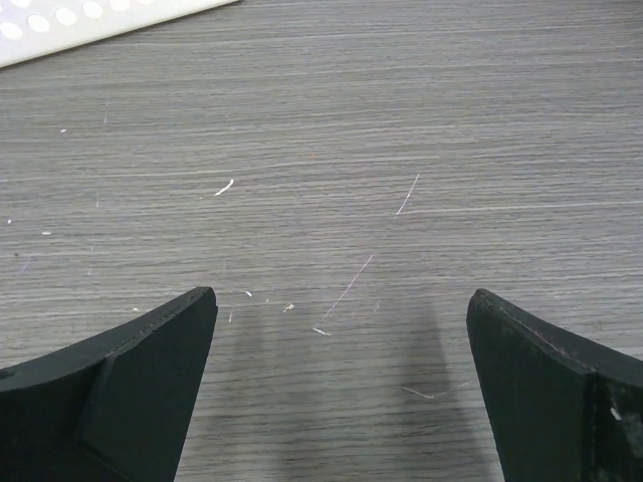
### Okay, the spot at x=56, y=142 versus the spot at x=412, y=370: which one's closer to the camera?
The spot at x=412, y=370

### Depth-wise, the spot at x=359, y=332 or the spot at x=558, y=125: which comes first?
The spot at x=359, y=332

### How far off is the spot at x=418, y=83 from whoever took this picture in millimetres?
245 mm

### closer one? the spot at x=258, y=423 / the spot at x=346, y=158
The spot at x=258, y=423

